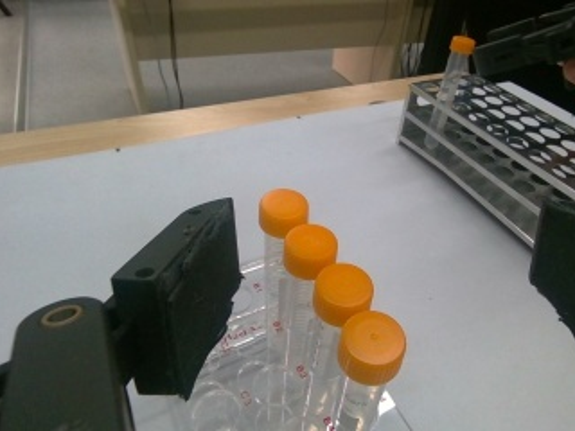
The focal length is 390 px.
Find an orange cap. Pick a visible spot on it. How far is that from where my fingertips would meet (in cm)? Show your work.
Where the fingertips would meet: pixel (380, 237), depth ~ 11.2 cm
Orange cap: pixel (372, 338), depth ~ 12.0 cm
Ahead = object depth - fingertip depth = 12.0 - 11.2 = 0.8 cm
Right of the fingertips ~ -0.2 cm
Down from the fingertips ~ 3.2 cm
Distance = sqrt(ahead**2 + right**2 + down**2) = sqrt(0.8**2 + (-0.2)**2 + 3.2**2) = 3.3 cm
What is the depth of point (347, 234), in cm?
32.9
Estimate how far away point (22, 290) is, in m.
0.251
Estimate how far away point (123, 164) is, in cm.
36.4
